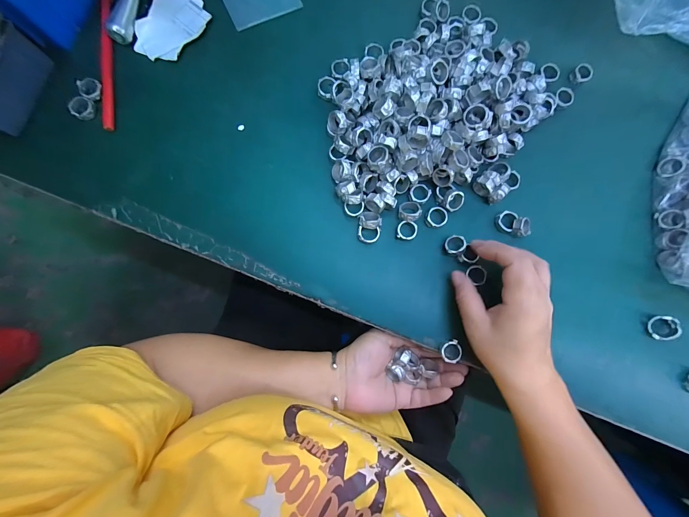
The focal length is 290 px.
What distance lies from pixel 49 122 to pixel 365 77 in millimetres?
321

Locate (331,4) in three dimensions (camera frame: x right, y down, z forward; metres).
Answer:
(-0.015, -0.289, 0.331)

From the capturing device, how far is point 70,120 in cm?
29.5

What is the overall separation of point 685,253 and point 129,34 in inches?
23.98

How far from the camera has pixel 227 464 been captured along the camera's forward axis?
0.158m

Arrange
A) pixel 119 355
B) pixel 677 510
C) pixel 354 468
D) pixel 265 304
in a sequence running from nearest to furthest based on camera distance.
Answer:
pixel 354 468, pixel 119 355, pixel 265 304, pixel 677 510

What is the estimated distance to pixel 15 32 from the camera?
0.853ft

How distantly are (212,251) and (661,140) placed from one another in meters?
0.520

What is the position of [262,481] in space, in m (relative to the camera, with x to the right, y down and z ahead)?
(-0.046, 0.125, 0.163)

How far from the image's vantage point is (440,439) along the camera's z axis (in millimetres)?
406

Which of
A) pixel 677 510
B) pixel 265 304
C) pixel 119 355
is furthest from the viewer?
pixel 677 510

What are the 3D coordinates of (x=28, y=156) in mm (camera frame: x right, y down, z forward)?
(-300, -96, 276)

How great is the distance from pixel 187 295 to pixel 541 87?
1145mm

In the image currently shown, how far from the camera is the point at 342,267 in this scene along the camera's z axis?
30.2 centimetres

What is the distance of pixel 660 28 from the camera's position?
32.0cm

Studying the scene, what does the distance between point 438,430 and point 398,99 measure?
426 millimetres

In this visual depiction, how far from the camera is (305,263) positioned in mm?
302

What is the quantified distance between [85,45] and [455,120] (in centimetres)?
39.4

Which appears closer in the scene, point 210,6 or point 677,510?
point 210,6

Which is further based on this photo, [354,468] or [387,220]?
[387,220]

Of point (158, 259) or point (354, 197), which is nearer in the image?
point (354, 197)

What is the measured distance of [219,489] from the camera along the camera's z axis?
5.71 inches

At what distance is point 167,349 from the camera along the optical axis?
0.263m
